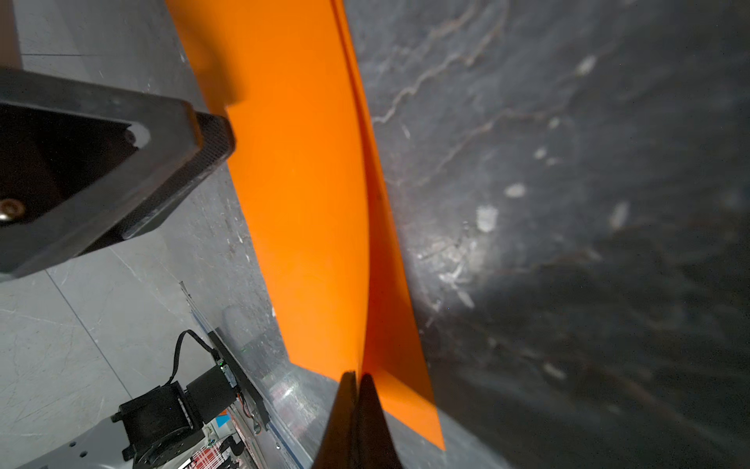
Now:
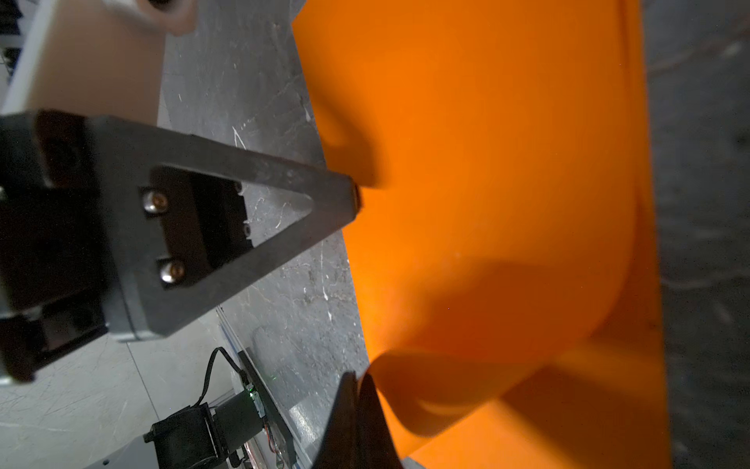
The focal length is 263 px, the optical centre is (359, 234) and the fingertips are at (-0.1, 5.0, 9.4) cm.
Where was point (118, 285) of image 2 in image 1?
out of view
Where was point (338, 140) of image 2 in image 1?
[203, 63]
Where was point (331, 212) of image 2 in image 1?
[171, 139]
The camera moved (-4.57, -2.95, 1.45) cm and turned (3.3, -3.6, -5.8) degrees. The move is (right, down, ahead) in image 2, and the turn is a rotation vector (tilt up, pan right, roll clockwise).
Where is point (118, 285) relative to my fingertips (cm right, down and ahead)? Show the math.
In image 1: out of view, so can't triangulate
Estimated depth ≈ 8.2 cm
Right of the camera = (x - centre x) · depth / focal length = (118 - 359) · 8.2 / 263 = -7.5 cm
Down from the camera = (y - centre y) · depth / focal length = (285 - 234) · 8.2 / 263 = 1.6 cm
Offset = (right, down, depth) - fingertips = (-7.5, 1.6, 8.2) - (-0.1, 5.0, 9.4) = (-7.4, -3.4, -1.2) cm
If I closed now, would that point be between the fingertips? no
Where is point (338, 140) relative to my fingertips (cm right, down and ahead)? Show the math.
In image 1: (203, 63)
Lens distortion: small
With the camera's turn undone = (203, 63) rotated by (-3.3, 3.6, 5.8) degrees = (245, 76)
Shift in x = 245 - 338 = -93 px
Pixels from centre = 245 - 359 = -114 px
Depth = (focal length · move right - pixels from centre · move ahead) / shift = (263 · (-4.57) - (-114) · 1.45) / (-93) = (-1201.91 - (-165.3)) / (-93) = -1036.61 / (-93) = 11.1 cm
Right of the camera ≈ -0.9 cm
Down from the camera ≈ -3.8 cm
Offset = (right, down, depth) - fingertips = (-0.9, -3.8, 11.1) - (-0.1, 5.0, 9.4) = (-0.8, -8.8, 1.7) cm
If I closed now, would that point be between the fingertips? no
